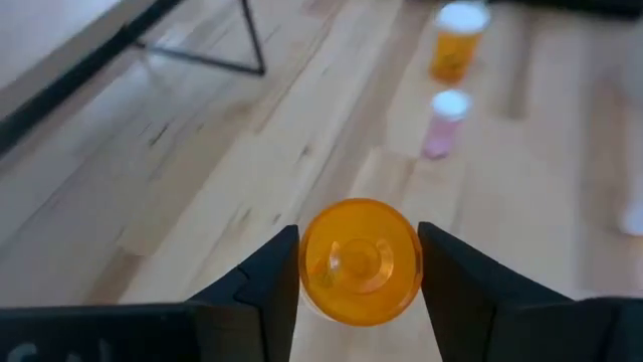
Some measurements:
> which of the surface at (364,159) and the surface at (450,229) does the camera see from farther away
The surface at (364,159) is more distant.
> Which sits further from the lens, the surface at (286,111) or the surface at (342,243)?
I'd go with the surface at (286,111).
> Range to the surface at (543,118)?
Maybe 0.322 metres.
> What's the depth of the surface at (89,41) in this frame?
I'd say 0.195 metres.
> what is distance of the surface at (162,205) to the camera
0.294 metres.
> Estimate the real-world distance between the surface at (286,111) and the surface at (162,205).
Close to 0.155 metres.
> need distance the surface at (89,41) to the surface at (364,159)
The distance is about 0.222 metres.
